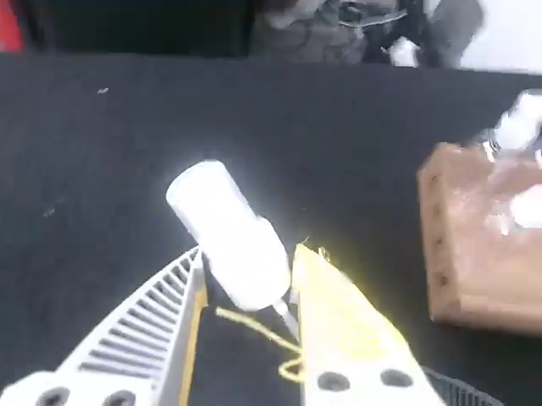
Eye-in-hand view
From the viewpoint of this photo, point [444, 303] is 12.7 inches away.
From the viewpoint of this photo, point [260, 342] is 12.6 inches away.
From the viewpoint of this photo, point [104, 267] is 13.6 inches away.
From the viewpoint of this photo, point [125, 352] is 3.4 inches away.
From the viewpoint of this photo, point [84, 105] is 17.1 inches away.
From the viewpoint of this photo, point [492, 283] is 13.8 inches away.
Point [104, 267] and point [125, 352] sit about 11.0 inches from each other.
